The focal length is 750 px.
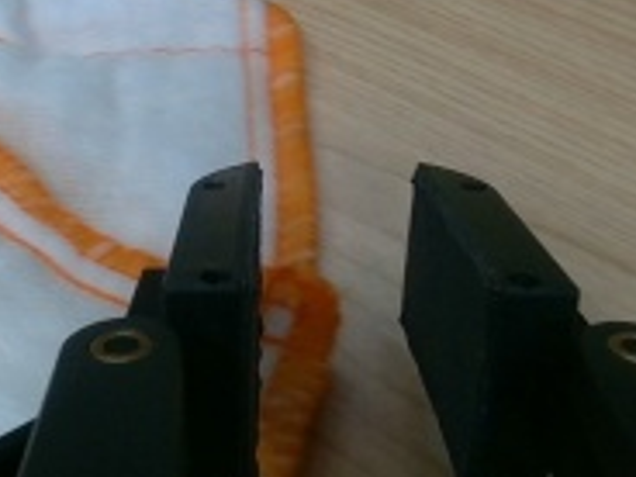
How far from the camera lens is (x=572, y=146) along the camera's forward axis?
14.3cm

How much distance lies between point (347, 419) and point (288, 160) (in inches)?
1.90

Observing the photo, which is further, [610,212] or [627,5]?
[627,5]

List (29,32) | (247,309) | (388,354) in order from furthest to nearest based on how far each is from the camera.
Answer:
(29,32) → (388,354) → (247,309)

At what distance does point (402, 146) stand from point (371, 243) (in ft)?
0.070

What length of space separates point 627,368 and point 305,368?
6.3 centimetres

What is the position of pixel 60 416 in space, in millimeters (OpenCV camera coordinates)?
(-21, 14, 61)

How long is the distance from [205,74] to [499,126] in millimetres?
59

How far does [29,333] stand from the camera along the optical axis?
127mm

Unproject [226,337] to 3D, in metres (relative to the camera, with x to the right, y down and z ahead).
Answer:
(-0.009, 0.010, 0.075)

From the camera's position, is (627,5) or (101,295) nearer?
(101,295)

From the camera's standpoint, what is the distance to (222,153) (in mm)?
142

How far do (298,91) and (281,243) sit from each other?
1.28 inches

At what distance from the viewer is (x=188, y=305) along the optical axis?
74 millimetres

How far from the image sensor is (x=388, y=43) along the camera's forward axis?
0.155 m

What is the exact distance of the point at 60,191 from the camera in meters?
0.137

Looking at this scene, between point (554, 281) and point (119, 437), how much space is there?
44mm

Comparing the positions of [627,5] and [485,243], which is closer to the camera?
[485,243]

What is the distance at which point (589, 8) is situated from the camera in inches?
6.23

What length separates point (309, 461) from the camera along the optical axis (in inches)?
4.68

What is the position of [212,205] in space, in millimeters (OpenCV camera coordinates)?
(-13, -4, 90)

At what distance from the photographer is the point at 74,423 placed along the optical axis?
60mm

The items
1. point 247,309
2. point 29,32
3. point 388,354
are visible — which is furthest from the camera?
point 29,32
